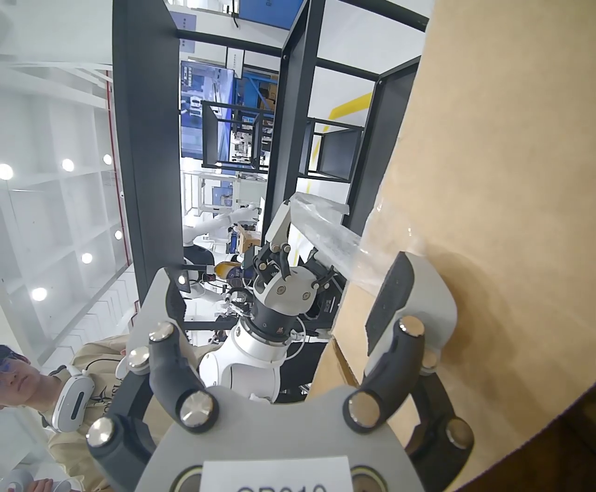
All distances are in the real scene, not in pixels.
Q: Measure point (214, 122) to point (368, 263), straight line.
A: ~156.2 cm
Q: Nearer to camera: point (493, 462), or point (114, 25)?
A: point (493, 462)
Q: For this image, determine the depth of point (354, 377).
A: ~16.5 cm
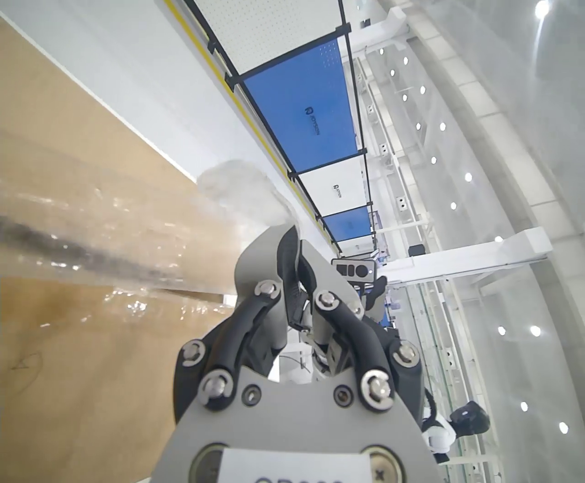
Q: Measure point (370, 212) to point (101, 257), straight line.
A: ~474.0 cm
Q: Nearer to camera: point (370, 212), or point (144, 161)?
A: point (144, 161)
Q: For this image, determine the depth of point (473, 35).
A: ~475.5 cm
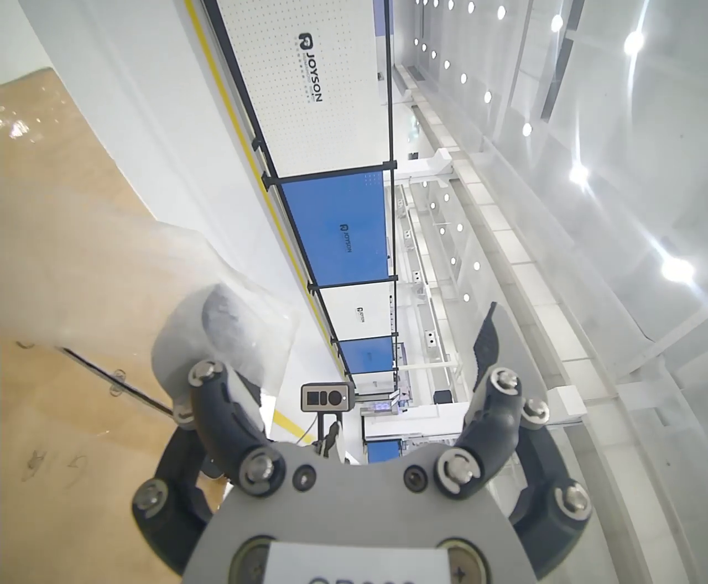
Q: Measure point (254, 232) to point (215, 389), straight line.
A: ~221.3 cm
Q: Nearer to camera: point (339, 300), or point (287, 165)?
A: point (287, 165)
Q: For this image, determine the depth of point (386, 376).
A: ~587.9 cm
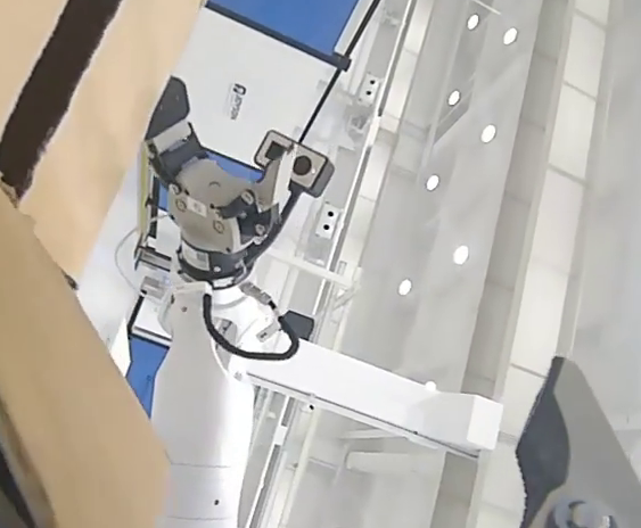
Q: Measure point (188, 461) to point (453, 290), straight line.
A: ~789.0 cm
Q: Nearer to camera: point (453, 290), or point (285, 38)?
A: point (285, 38)
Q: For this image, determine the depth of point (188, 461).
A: ~49.2 cm
